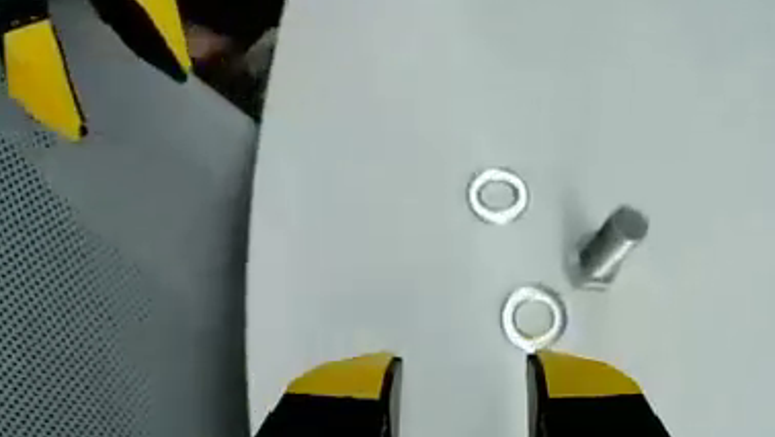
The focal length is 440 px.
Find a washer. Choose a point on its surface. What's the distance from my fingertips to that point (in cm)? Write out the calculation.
Where the fingertips would meet: pixel (484, 339), depth ≈ 12.8 cm
Washer: pixel (493, 175), depth ≈ 26.6 cm
Ahead = object depth - fingertip depth = 26.6 - 12.8 = 13.8 cm
Right of the fingertips ≈ 1.6 cm
Down from the fingertips ≈ -4.7 cm
Distance = √(ahead² + right² + down²) = √(13.8² + 1.6² + (-4.7)²) = 14.7 cm
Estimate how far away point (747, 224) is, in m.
0.242
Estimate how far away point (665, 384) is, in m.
0.198
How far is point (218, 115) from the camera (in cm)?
26.8
